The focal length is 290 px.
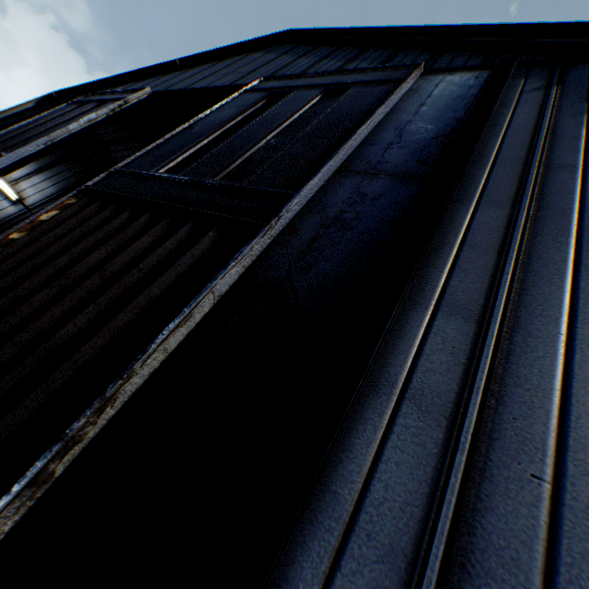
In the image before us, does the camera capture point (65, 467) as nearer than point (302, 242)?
Yes

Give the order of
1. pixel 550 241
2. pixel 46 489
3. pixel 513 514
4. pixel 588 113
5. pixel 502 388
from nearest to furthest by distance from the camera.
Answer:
pixel 513 514
pixel 502 388
pixel 46 489
pixel 550 241
pixel 588 113

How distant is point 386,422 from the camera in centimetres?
206

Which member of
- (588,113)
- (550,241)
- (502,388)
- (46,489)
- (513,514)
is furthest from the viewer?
(588,113)

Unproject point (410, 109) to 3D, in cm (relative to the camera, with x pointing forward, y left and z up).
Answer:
(552, -218, 346)

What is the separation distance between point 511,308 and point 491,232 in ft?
3.33

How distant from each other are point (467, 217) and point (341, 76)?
6.16m

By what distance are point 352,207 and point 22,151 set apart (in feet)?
35.8

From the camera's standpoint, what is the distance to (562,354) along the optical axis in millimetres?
2129

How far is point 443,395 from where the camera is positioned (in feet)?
6.93

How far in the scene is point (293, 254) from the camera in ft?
11.3

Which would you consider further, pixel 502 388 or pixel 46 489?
pixel 46 489

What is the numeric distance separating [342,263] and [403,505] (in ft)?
7.00

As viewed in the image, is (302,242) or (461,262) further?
(302,242)

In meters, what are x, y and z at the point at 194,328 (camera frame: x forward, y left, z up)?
(2.99, 1.01, -0.34)

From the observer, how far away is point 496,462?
1.80 metres

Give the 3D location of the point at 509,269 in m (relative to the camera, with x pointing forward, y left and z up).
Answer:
(2.71, -1.98, 0.23)

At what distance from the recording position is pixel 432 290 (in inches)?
108

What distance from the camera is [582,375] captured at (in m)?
2.01

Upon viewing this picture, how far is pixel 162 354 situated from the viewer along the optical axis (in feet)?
9.07

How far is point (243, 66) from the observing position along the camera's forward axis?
11.7m

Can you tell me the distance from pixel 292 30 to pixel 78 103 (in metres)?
9.96

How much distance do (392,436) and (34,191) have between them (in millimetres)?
22740
